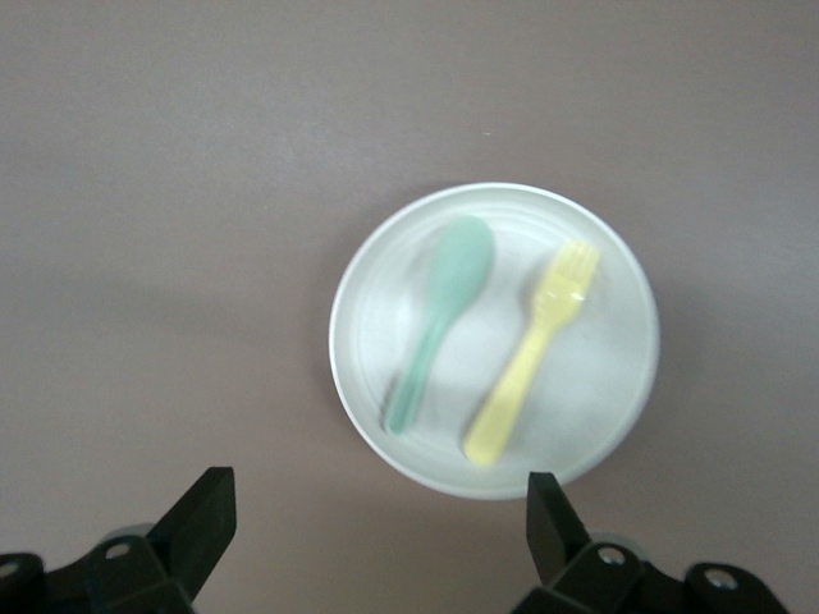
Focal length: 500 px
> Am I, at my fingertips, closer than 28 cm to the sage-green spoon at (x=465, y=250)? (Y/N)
Y
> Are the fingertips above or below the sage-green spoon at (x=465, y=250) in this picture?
Below
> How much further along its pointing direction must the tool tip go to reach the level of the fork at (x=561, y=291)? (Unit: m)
0.159 m
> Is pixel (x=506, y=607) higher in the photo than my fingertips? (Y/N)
N
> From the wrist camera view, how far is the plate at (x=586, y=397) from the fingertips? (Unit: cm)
20.8 cm
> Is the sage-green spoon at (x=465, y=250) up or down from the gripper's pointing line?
Up
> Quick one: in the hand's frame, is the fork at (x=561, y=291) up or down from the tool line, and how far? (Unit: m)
0.062 m up
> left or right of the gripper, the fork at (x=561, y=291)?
Right
